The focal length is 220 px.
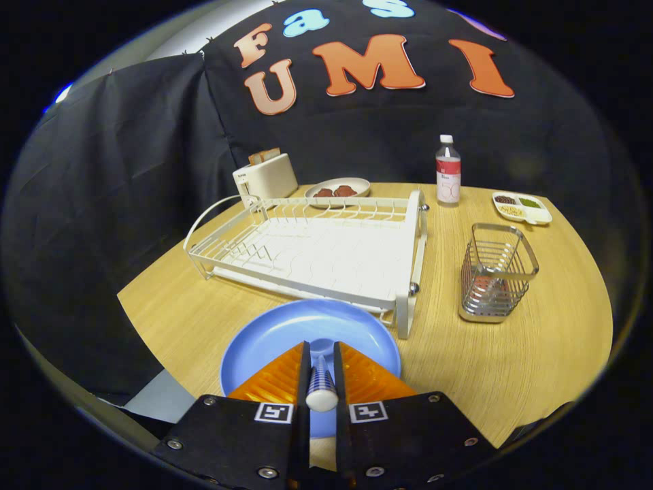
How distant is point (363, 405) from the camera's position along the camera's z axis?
6.4 centimetres

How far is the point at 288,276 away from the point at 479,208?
1.479 feet

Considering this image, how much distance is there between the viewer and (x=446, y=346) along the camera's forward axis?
0.647ft

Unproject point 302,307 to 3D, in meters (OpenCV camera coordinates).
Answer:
(-0.028, 0.086, 0.254)

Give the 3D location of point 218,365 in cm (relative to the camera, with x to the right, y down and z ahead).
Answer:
(-13.8, 17.5, 22.1)

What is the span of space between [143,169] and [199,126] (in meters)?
0.346

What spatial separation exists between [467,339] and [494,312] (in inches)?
1.83

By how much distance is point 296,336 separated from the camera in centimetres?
23.6

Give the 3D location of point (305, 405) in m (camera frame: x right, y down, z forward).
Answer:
(-0.009, 0.079, 0.072)

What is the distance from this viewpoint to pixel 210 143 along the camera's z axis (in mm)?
845

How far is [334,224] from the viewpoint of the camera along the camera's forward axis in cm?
44.9

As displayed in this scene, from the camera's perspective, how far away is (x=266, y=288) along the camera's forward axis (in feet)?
1.023

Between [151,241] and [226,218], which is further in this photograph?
[151,241]

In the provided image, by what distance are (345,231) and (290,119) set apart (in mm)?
623

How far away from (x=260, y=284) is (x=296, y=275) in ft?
0.194

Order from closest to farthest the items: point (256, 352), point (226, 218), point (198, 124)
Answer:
point (256, 352)
point (226, 218)
point (198, 124)

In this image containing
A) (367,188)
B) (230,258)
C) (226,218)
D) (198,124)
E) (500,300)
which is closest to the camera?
(500,300)

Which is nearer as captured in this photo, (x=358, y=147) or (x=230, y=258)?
(x=230, y=258)

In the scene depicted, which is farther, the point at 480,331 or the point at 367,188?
the point at 367,188

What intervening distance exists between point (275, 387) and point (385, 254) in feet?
0.972

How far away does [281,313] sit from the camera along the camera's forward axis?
25.2 cm

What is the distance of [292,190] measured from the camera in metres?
0.707

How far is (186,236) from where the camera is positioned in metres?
0.900
